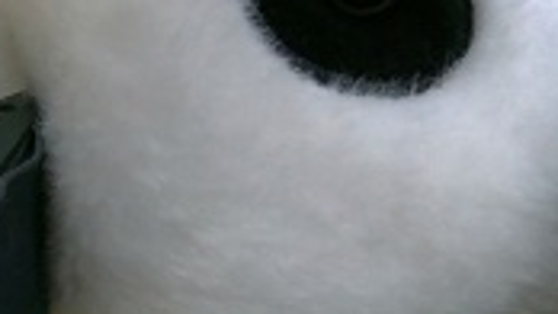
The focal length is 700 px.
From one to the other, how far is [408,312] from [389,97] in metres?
0.022

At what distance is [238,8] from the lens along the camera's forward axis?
7.2 cm

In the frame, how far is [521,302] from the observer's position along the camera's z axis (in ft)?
0.251

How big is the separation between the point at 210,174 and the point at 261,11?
1.8cm

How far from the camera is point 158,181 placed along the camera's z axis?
0.237 feet

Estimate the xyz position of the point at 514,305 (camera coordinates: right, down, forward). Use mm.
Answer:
(25, 16, 76)

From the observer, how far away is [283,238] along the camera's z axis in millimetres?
71

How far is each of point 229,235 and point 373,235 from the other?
1.4 centimetres

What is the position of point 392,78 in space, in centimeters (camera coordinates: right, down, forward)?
(1.1, -0.8, 7.1)

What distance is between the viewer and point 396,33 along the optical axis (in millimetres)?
72

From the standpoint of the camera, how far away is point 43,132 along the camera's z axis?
8.1 cm

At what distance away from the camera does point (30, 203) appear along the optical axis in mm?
75

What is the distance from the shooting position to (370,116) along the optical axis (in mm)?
70

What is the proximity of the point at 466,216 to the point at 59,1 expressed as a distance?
0.161 ft

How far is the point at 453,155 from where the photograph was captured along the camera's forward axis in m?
0.071

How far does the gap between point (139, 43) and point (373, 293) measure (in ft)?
0.115

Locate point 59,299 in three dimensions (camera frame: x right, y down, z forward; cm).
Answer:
(-2.6, 1.7, 8.2)
